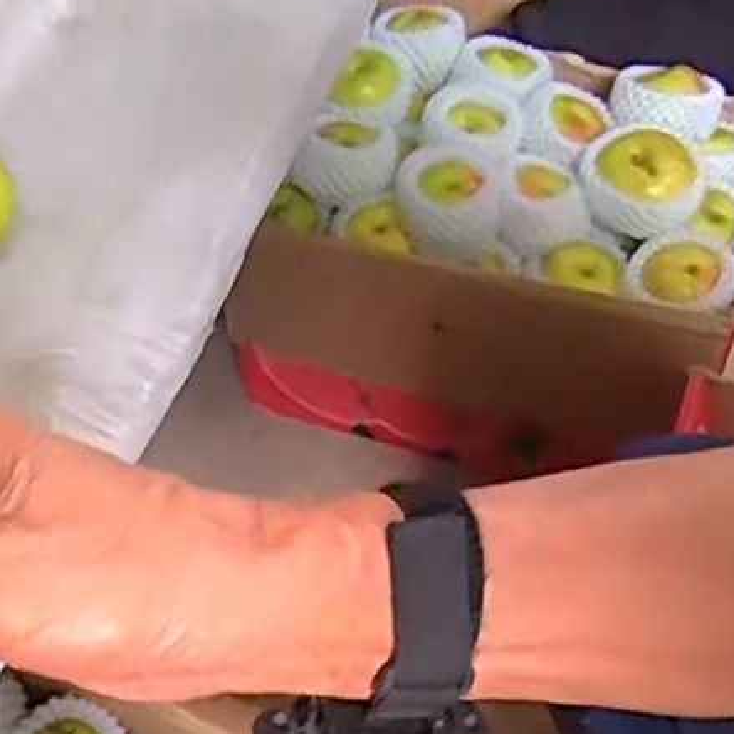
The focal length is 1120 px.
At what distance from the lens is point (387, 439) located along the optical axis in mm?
1000

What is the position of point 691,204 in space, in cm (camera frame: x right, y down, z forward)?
(23.5, -11.9, 82.3)

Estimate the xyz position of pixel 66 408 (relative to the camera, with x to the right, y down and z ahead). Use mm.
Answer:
(-139, 19, 517)

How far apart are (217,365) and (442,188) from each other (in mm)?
290

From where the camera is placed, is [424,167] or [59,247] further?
[424,167]

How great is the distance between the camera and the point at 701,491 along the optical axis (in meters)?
0.350

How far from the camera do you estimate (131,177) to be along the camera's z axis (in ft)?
2.070

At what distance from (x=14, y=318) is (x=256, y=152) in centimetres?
17.7

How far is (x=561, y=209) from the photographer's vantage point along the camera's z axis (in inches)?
33.41

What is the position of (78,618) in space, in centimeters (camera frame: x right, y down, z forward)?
(-6.9, 6.0, 27.1)

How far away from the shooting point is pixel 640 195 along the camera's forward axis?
2.718ft

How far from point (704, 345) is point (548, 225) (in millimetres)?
144

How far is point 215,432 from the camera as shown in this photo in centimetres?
102.7

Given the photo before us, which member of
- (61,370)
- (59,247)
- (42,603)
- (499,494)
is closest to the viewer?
(42,603)

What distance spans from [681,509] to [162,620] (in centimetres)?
16.0

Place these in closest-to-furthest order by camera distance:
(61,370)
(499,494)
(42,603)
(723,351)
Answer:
1. (42,603)
2. (499,494)
3. (61,370)
4. (723,351)

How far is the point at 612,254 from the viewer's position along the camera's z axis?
0.854 m

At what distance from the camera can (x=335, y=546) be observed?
29.9 centimetres

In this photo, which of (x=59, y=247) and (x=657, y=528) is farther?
(x=59, y=247)

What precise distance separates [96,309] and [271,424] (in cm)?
46.8

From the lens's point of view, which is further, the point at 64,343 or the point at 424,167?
the point at 424,167

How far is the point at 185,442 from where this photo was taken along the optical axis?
3.387 ft

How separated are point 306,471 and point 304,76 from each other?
1.476ft
